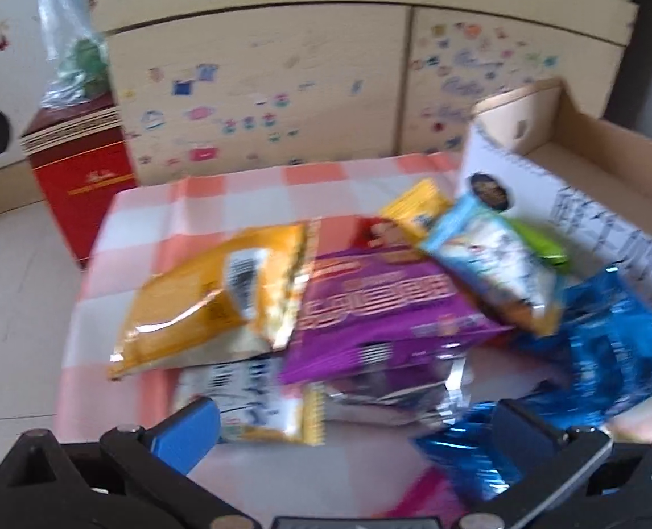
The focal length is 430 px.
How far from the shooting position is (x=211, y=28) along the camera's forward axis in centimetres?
30.4

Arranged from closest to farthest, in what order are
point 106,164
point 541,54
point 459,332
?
point 459,332
point 541,54
point 106,164

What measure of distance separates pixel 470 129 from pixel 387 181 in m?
0.098

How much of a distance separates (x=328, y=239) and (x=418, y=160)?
157 millimetres

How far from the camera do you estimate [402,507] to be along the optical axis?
0.553 ft

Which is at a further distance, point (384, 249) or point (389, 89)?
point (389, 89)

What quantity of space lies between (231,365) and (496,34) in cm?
36.8

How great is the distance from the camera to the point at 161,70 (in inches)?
12.64

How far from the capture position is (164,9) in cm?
28.3

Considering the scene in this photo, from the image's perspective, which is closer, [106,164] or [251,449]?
[251,449]

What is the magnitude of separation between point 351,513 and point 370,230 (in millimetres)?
174

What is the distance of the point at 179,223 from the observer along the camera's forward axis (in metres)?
0.329

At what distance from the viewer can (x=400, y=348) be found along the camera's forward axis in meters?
0.161

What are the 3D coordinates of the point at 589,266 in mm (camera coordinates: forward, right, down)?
(264, 189, -2)

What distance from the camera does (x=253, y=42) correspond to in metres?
0.321

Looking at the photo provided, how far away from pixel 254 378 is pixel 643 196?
0.418 metres

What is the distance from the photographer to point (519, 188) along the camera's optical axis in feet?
0.941

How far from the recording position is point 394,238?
0.264 meters

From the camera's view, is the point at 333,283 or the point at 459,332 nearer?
the point at 459,332

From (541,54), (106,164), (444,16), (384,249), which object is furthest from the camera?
(106,164)

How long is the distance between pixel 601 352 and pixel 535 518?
6.36 inches

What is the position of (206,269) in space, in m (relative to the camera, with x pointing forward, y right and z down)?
(0.191, -0.055, 0.002)

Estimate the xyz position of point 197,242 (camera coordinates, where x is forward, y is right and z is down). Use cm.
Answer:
(31.0, -9.7, -1.7)
